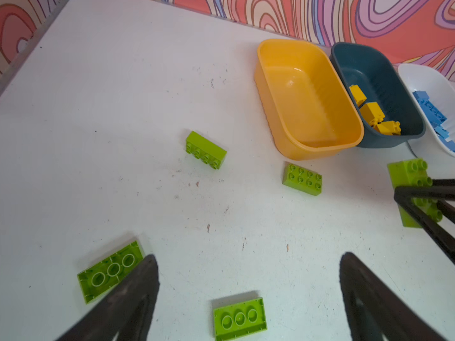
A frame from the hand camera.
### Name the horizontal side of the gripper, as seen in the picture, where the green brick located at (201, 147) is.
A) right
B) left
B)

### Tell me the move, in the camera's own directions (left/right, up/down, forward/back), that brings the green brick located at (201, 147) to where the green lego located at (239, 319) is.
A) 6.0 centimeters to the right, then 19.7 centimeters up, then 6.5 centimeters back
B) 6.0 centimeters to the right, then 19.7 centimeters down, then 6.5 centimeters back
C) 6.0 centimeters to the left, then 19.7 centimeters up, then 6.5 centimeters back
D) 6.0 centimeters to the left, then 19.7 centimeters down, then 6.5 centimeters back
B)

